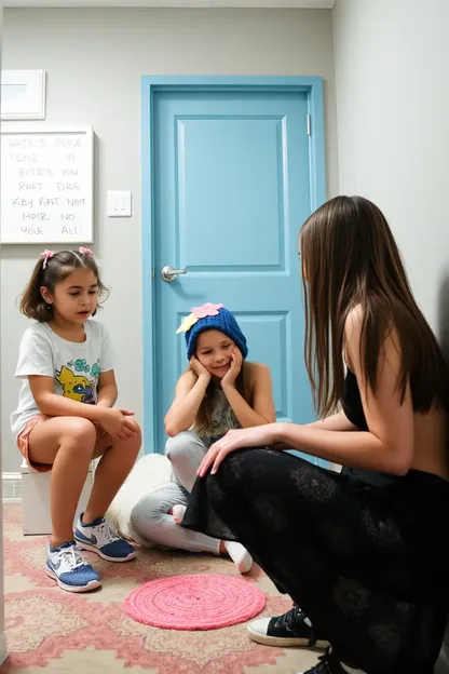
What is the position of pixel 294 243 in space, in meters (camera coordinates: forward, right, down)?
(2.81, 0.32, -0.43)

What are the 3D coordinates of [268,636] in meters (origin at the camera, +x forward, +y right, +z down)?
(1.21, 0.09, 0.59)

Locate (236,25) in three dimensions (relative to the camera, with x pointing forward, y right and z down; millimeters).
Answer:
(2811, 57, -1421)

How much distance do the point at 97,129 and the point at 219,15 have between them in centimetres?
76

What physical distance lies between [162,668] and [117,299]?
6.08 ft

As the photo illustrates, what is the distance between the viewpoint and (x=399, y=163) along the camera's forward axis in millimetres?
1645

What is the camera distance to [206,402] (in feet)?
6.19

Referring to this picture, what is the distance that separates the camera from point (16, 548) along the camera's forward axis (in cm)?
188

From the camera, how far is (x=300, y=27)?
2822 millimetres

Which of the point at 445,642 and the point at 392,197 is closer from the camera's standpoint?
the point at 445,642

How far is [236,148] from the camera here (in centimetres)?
282

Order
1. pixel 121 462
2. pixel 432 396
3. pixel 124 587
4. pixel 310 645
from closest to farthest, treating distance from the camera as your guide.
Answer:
1. pixel 432 396
2. pixel 310 645
3. pixel 124 587
4. pixel 121 462

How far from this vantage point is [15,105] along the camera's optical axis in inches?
108

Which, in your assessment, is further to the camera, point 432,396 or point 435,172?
point 435,172

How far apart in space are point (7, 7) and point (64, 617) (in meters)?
2.61

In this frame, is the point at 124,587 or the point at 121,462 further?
the point at 121,462

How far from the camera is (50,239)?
8.82 feet

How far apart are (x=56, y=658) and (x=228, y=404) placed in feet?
2.97

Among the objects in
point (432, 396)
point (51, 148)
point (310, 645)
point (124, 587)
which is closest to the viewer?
point (432, 396)

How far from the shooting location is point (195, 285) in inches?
109

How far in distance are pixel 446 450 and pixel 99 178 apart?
215 cm

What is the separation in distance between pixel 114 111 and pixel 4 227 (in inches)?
28.2

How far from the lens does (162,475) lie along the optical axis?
88.7 inches
